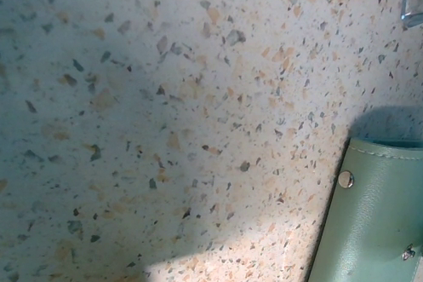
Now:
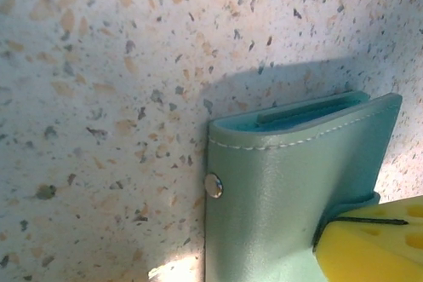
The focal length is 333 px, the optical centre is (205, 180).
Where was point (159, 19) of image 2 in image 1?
[324, 68]
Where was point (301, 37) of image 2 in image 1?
[390, 91]
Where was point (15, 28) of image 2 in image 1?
[264, 64]
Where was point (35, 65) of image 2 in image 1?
[265, 86]
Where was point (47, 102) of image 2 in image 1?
[263, 109]
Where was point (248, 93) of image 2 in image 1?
[355, 124]
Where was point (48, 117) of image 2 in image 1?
[261, 118]
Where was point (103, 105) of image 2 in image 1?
[286, 116]
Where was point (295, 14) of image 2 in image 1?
[390, 75]
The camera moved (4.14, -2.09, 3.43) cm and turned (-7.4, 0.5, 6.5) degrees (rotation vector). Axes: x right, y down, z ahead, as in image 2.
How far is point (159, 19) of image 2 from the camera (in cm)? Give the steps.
Match in image 1: (324, 68)
Lens distortion: small
Without the rotation = (324, 68) rotated by (7.4, -0.5, -6.5) degrees = (311, 5)
Disparity in x = 311 - 159 = 152 px
Pixels from centre = 311 - 205 = 106 px
Depth = (focal length · move right - pixels from centre · move ahead) / disparity = (333 · 4.14 - 106 · 3.43) / 152 = (1378.62 - 363.58) / 152 = 1015.04 / 152 = 6.7 cm
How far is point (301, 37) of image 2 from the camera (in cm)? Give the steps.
Match in image 1: (390, 91)
Lens distortion: small
Without the rotation = (390, 91) rotated by (7.4, -0.5, -6.5) degrees = (381, 22)
Disparity in x = 381 - 301 = 80 px
Pixels from centre = 381 - 205 = 176 px
Depth = (focal length · move right - pixels from centre · move ahead) / disparity = (333 · 4.14 - 176 · 3.43) / 80 = (1378.62 - 603.68) / 80 = 774.94 / 80 = 9.7 cm
